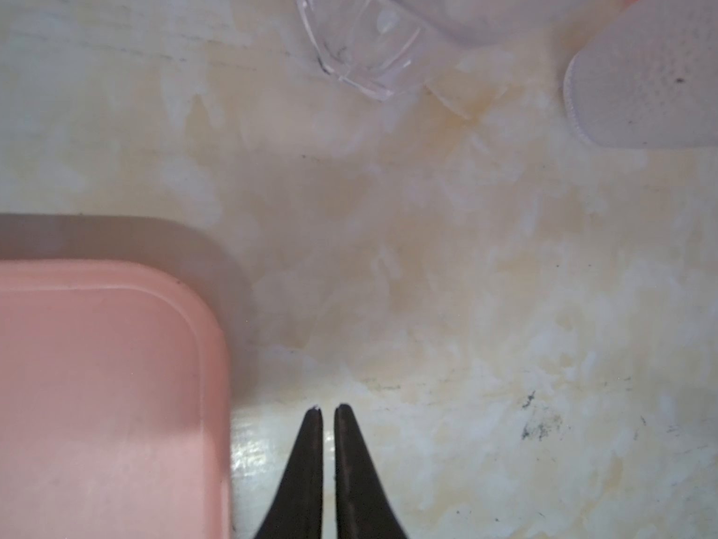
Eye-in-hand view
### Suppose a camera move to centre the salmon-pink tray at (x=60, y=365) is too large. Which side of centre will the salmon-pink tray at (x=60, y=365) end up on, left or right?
Right

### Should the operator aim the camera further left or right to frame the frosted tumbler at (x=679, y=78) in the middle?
Right

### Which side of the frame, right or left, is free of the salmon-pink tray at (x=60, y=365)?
Right

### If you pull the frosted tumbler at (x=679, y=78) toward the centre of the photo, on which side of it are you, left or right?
Left

